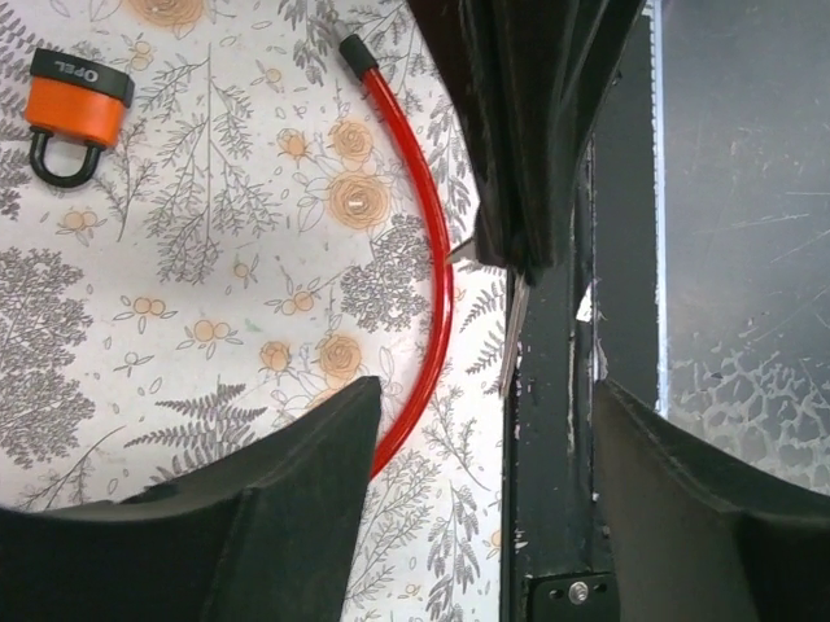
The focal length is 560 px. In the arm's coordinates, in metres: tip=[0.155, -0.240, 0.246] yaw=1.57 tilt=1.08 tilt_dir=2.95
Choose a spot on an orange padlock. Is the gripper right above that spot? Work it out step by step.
Orange padlock: pixel (81, 93)
Spot straight below the gripper: (374, 402)
Offset right in the image ≈ -0.174 m
Offset up in the image ≈ 0.169 m
Image right, in the arm's axes = (cos(yaw), sin(yaw)) = (cos(1.57), sin(1.57)) = (0.001, 1.000)
Image up, in the arm's axes = (-sin(yaw), cos(yaw)) = (-1.000, 0.001)
Move = offset right × image right + offset up × image up = -0.174 × (0.001, 1.000) + 0.169 × (-1.000, 0.001) = (-0.169, -0.174) m
Target = tip + move = (0.155, -0.240) + (-0.169, -0.174) = (-0.014, -0.414) m
Distance to move = √((-0.169)² + (-0.174)²) = 0.243 m
Lined up (within 0.02 m)? 0.243 ≥ 0.02, so no
